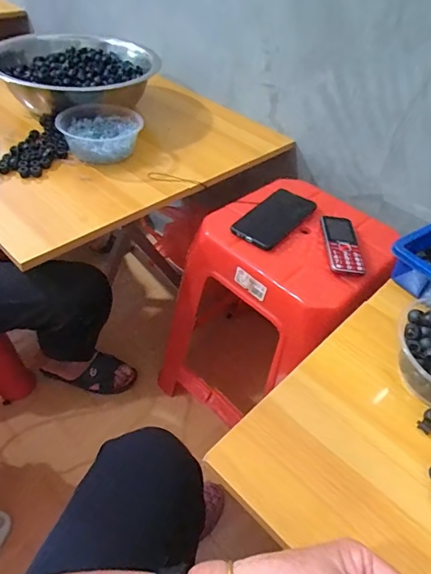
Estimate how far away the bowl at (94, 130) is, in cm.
74.1
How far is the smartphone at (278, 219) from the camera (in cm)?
68.9
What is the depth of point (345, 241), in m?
0.641
